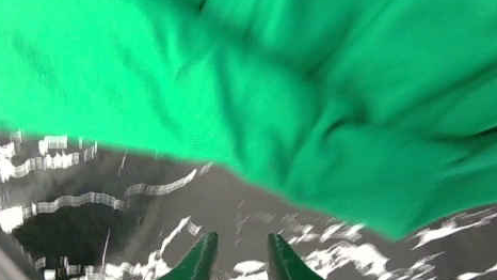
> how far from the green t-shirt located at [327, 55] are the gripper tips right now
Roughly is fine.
3 in
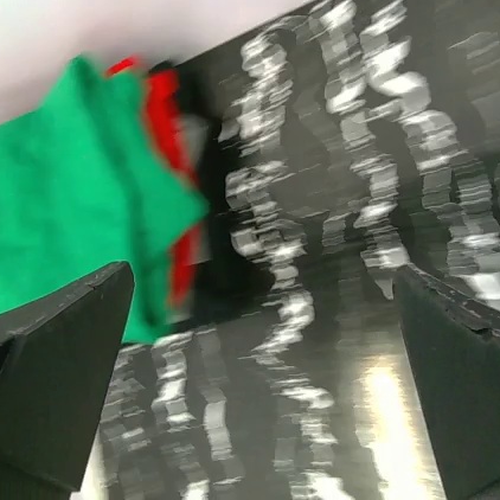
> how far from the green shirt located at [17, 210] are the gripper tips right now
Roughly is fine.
11 in
